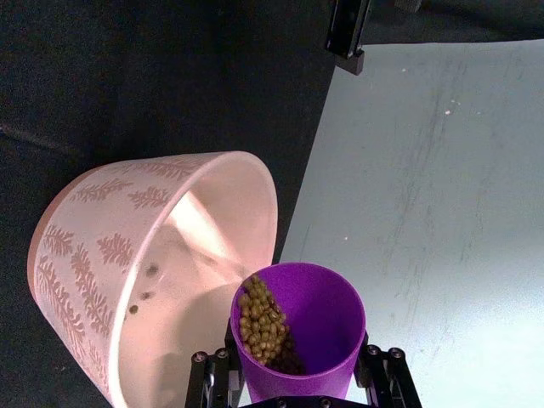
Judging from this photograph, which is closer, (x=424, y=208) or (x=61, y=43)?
(x=61, y=43)

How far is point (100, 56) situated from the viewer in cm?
16.3

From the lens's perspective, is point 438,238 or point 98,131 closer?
point 98,131

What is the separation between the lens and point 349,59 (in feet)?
0.74

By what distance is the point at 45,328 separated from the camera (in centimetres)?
17.7

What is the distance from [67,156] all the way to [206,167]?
7.9cm

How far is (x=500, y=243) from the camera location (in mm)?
653

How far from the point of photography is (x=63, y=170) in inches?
6.39

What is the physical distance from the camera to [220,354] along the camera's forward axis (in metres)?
0.14

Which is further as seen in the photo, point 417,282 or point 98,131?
point 417,282

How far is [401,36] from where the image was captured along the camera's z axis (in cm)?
67.4

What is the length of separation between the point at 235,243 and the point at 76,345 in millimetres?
116

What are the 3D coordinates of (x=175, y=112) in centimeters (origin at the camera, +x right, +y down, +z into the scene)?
(-6.4, -6.1, 22.2)

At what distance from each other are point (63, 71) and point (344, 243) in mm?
671

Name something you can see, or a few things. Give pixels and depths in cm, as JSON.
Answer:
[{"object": "cup", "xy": [319, 310], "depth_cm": 16.3}, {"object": "patterned pale bowl", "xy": [103, 256], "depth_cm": 12.1}]

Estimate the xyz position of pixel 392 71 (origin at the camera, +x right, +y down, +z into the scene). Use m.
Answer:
(0.280, -0.307, 0.770)

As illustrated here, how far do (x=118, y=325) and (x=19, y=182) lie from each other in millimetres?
85

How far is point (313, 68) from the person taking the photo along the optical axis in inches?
16.68
